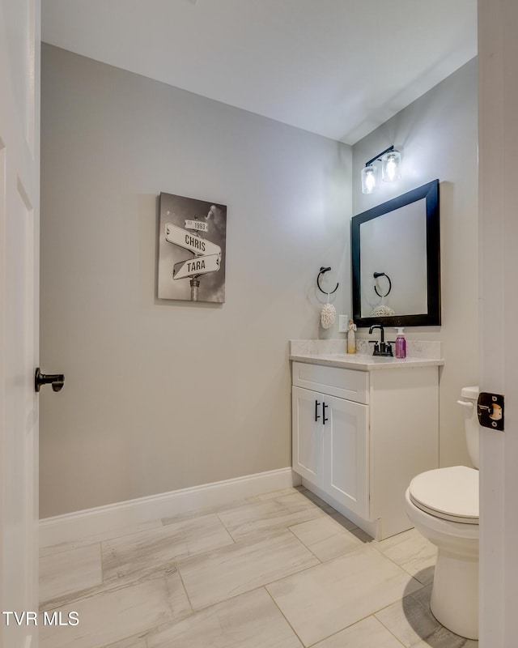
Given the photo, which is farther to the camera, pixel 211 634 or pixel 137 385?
pixel 137 385

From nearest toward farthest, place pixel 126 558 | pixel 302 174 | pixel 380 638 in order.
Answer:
pixel 380 638 < pixel 126 558 < pixel 302 174

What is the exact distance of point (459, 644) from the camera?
3.72ft

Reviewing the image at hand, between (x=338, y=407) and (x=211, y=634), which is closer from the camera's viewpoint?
(x=211, y=634)

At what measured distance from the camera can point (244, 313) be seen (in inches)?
85.6

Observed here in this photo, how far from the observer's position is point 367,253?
2.42 m

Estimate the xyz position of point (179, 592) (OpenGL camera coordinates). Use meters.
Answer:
(-0.33, -1.10, -1.35)

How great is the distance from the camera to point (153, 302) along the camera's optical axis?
6.31ft

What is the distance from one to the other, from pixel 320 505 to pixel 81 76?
2.79 m

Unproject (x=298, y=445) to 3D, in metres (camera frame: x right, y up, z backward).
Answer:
(0.27, -0.83, -2.23)

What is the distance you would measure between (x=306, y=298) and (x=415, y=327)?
29.2 inches

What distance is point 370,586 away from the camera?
1.38 meters

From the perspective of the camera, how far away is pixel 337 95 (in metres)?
2.05

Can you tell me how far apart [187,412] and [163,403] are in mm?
156

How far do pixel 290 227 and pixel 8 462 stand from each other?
2.10 meters

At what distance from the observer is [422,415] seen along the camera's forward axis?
72.0 inches

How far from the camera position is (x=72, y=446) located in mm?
1737

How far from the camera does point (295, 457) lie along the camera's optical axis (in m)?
2.27

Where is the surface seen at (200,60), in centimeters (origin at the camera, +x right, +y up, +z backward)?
(-32, 145, -181)

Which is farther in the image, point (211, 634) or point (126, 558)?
point (126, 558)

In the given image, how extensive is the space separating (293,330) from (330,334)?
323mm

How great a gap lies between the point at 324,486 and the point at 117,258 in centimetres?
177

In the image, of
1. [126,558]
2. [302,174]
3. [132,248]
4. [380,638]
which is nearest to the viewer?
[380,638]
